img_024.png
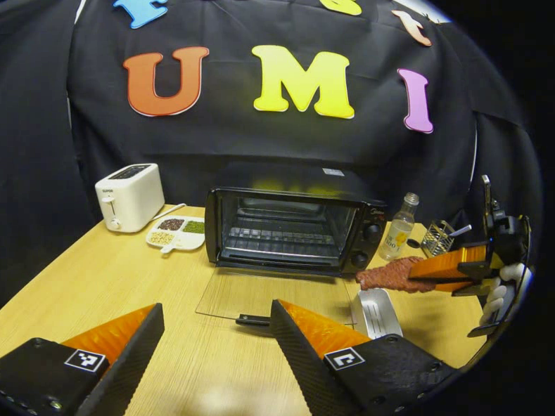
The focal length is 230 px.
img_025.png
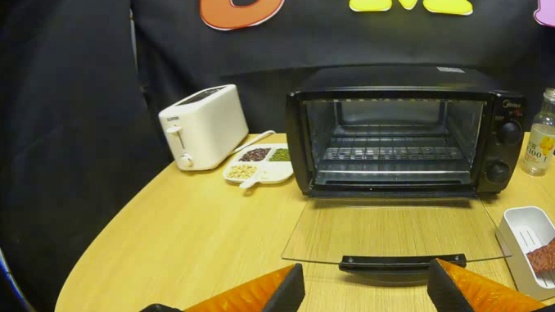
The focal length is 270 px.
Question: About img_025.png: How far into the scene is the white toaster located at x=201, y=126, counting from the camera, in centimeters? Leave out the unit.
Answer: 53.0

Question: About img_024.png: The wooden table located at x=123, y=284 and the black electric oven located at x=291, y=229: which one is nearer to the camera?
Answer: wooden table

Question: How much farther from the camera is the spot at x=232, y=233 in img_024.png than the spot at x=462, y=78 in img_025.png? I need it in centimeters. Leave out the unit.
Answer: 17.9

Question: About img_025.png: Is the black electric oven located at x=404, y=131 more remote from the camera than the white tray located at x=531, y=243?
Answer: yes

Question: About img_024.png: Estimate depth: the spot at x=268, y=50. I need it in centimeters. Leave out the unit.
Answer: 56.8

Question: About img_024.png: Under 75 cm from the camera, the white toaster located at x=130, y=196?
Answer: yes

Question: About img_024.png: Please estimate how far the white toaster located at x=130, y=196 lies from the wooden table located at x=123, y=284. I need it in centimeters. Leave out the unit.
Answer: 24.7

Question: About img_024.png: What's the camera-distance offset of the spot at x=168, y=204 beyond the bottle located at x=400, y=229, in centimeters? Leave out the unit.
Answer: 19.7

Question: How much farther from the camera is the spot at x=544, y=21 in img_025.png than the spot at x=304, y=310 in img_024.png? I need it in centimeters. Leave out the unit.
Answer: 22.1

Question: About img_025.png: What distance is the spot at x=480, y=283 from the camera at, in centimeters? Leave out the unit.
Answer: 8.2

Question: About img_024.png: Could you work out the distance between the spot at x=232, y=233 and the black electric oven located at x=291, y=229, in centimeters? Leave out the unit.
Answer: 14.3

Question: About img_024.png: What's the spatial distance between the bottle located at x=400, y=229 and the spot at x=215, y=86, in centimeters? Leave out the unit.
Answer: 69.7

